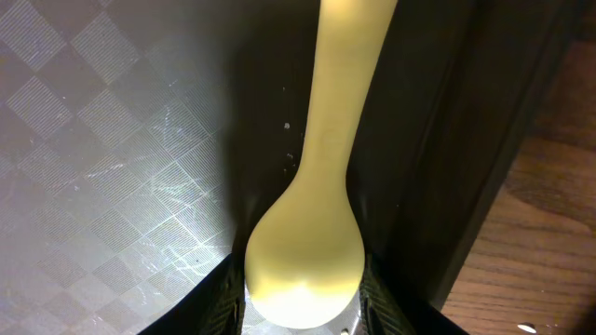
Q1. How far does the spot at (407, 159) lie from the point of view of this shot? I need it in cm.
A1. 8.5

Q2. How far does the spot at (258, 100) lie from the point of view of this shot? I need it in cm.
A2. 7.9

Q3. How far does the spot at (572, 93) lie from the point of view of this shot? I need it in cm.
A3. 8.0

Q4. How far does the spot at (42, 314) lie from the point of view of this shot? I need it in cm.
A4. 10.6

